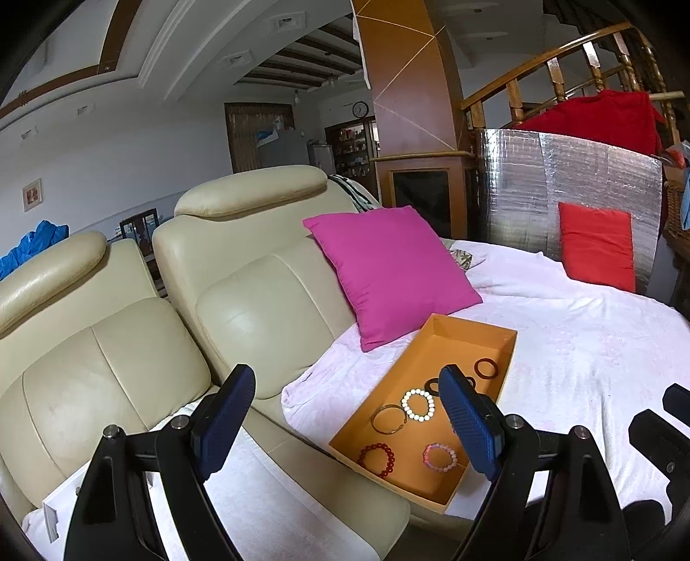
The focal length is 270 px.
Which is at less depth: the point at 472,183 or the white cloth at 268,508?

The white cloth at 268,508.

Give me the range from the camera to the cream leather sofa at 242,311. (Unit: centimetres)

Roughly 54.4 cm from the viewpoint.

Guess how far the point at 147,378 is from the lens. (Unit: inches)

It's 17.2 in away.

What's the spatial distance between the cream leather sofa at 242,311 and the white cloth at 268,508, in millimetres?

roughly 397 mm

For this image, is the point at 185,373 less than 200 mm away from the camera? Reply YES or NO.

NO

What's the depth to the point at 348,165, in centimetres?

The depth is 510.1 cm.

